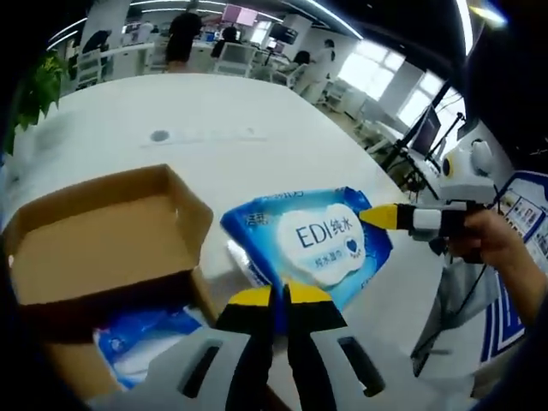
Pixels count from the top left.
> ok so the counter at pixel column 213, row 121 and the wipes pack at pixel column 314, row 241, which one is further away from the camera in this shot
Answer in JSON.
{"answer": "counter"}
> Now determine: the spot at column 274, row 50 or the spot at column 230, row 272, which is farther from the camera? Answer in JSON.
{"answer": "spot at column 274, row 50"}
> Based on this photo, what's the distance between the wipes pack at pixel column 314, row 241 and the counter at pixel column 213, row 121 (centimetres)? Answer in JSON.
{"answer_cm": 37.7}
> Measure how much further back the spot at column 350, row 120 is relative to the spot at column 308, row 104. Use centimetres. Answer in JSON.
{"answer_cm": 325.8}
